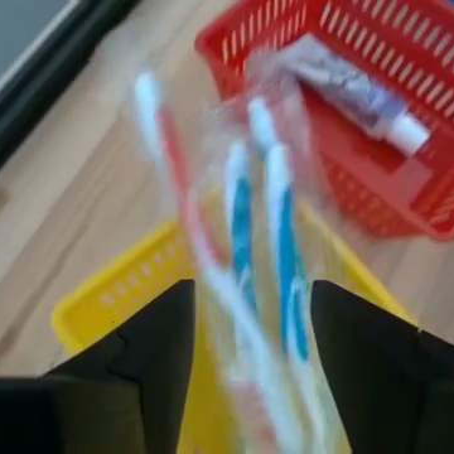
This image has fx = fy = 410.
1. Which direction, left or right, aligns the end effector with the yellow basket seen at (104, 307)?
A: right B: left
B
2. Along the line the hand is pointing, how far ahead of the fingertips does the yellow basket seen at (104, 307) lie?
A: 3 inches B: 2 inches
B
